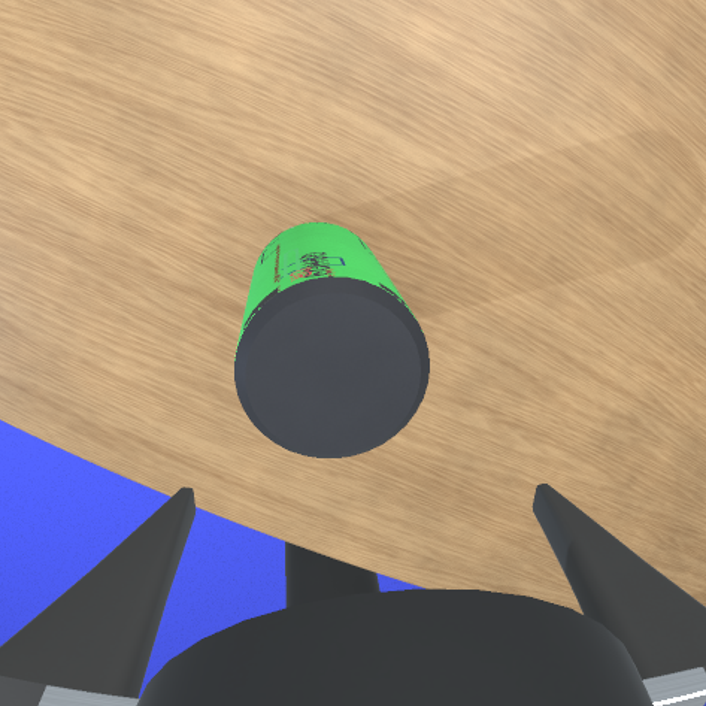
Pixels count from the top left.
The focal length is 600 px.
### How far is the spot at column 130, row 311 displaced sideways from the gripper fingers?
The off-center distance of the spot at column 130, row 311 from the gripper centerline is 114 mm to the left.

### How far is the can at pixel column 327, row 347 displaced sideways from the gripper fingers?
The off-center distance of the can at pixel column 327, row 347 from the gripper centerline is 10 mm to the left.

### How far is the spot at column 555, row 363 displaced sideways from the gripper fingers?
The off-center distance of the spot at column 555, row 363 from the gripper centerline is 125 mm to the right.

